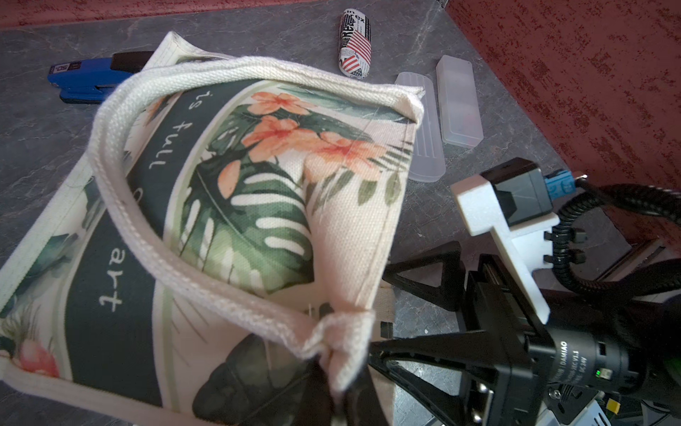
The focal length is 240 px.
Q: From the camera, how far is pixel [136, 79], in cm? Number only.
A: 16
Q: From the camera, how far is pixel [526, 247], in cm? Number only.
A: 15
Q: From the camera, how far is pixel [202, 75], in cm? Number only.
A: 16
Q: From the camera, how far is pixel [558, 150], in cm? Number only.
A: 56
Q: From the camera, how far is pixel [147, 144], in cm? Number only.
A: 15
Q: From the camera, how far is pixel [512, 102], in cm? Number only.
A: 53
